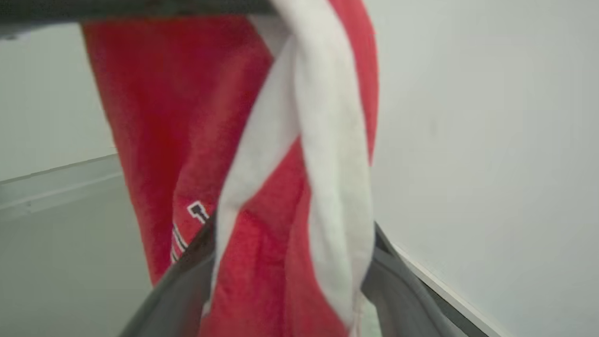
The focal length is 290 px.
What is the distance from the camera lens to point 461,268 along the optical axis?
0.597 meters

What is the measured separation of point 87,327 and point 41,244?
213 millimetres

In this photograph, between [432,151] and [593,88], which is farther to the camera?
[432,151]

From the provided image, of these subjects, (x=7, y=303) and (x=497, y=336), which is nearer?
(x=7, y=303)

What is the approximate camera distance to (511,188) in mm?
491

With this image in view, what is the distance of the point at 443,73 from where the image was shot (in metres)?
0.540

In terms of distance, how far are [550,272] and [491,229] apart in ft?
0.371

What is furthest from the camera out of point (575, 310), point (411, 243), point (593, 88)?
point (411, 243)

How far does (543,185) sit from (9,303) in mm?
905

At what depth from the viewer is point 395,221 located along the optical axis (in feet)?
2.337

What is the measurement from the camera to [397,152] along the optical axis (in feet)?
2.161

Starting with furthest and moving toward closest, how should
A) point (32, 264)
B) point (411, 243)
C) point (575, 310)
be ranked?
point (411, 243), point (32, 264), point (575, 310)

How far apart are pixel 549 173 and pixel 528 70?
6.41 inches

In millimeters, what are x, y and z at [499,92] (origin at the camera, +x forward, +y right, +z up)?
(476, 326, 124)

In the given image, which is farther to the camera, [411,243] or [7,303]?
[411,243]

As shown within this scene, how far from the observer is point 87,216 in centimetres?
60.9

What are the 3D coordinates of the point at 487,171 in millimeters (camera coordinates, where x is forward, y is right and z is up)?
(516, 338, -6)

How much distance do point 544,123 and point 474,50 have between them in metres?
0.161

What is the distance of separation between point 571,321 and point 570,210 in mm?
205

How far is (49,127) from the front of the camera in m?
0.561

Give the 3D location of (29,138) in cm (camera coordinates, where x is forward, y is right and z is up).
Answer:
(54.5, -53.6, 6.2)

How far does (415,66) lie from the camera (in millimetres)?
578

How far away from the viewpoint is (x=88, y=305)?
515mm
